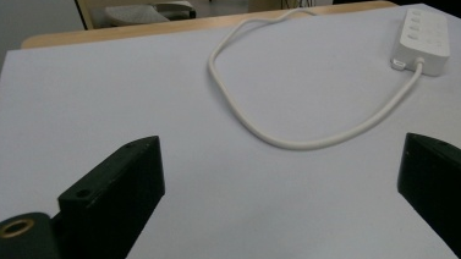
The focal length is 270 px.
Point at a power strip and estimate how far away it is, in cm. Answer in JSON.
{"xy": [423, 38], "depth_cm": 39.5}
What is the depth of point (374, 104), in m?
0.314
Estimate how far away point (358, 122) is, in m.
0.287
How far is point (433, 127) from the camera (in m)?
0.291
